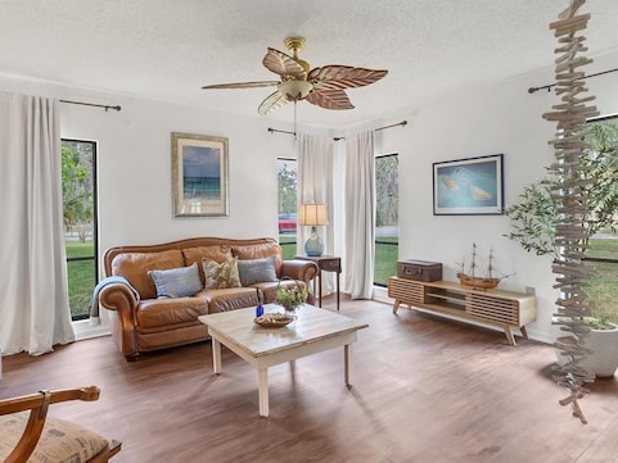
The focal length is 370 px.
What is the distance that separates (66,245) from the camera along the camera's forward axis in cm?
387

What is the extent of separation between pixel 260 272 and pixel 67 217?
230cm

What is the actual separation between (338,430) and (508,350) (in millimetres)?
2161

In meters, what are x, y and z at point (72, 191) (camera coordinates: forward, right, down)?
(4.06, -2.75, -0.46)

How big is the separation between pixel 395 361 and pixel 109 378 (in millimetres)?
2404

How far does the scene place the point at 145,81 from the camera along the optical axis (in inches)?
144

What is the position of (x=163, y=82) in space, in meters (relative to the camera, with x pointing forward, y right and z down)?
(3.71, -1.53, -1.57)

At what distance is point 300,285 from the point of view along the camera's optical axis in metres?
3.62

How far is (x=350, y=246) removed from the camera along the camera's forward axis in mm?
5832

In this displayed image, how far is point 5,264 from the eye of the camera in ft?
11.2

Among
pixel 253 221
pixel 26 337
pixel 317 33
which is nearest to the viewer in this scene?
pixel 317 33

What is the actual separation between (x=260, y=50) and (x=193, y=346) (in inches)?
113

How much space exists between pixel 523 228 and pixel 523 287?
63 centimetres

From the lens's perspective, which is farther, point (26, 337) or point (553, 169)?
point (26, 337)

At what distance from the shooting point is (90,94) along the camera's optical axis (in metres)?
3.88

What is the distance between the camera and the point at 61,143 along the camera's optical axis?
3684 millimetres

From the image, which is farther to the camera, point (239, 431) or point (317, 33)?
point (317, 33)

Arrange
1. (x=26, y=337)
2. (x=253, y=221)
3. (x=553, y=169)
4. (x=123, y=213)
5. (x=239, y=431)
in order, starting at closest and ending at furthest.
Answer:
(x=553, y=169) < (x=239, y=431) < (x=26, y=337) < (x=123, y=213) < (x=253, y=221)

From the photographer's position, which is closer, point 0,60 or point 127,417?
point 127,417

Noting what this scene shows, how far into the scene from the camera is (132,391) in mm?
2720

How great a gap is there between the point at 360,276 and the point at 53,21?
183 inches

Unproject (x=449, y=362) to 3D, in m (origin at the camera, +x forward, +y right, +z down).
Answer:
(3.35, 1.20, 1.13)

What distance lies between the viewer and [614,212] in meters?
3.13
